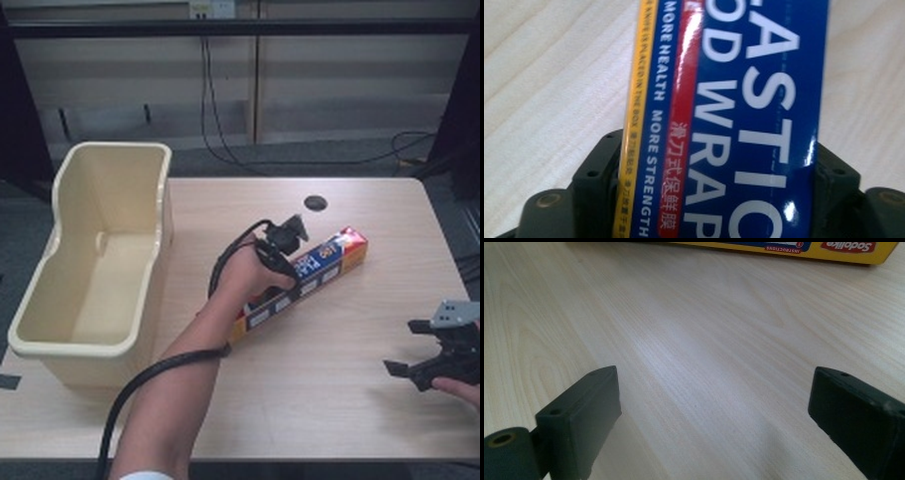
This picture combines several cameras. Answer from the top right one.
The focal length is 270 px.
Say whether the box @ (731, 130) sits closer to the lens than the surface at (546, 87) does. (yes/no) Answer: Yes
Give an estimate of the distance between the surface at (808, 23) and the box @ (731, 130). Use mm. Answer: Roughly 36 millimetres.
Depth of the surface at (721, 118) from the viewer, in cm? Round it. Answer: Depth: 7 centimetres.
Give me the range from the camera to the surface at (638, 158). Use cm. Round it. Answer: Somewhere near 7 centimetres.
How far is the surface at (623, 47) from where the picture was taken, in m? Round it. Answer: Somewhere near 0.12 metres.
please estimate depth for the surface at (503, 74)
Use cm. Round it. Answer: Around 11 centimetres.
